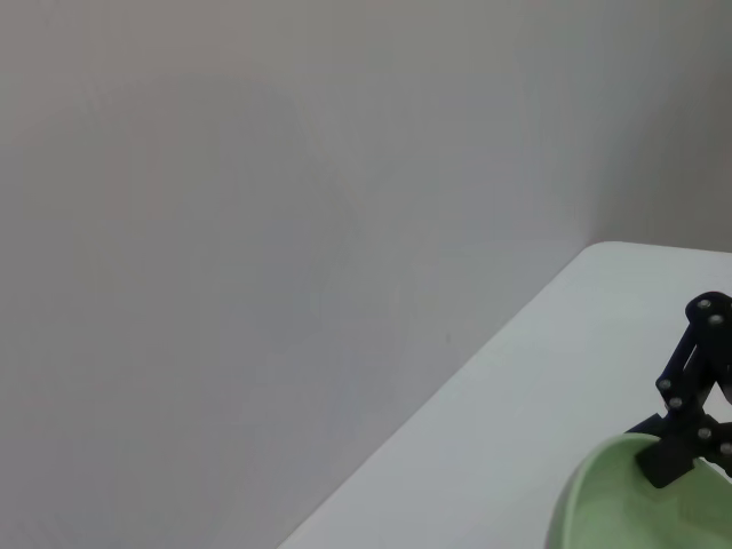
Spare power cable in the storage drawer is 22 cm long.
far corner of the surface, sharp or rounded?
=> The far corner is rounded.
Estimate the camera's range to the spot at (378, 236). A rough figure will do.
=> 443 millimetres
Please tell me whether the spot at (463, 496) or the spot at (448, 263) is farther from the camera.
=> The spot at (448, 263)
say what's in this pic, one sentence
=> A black gripper finger touches the rim of a light green bowl-like container, with a white surface and a plain grey wall behind.
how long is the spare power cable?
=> 22 cm
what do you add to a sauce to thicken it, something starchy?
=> Cornstarch slurry
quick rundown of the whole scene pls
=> Most of the view is a plain greyish wall, with a bare white surface running diagonally across the lower right. In the bottom right corner, a black jointed gripper part is at the rim of a pale green, hollow container that's partly cut off by the frame.
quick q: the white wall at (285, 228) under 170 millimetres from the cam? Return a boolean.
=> False
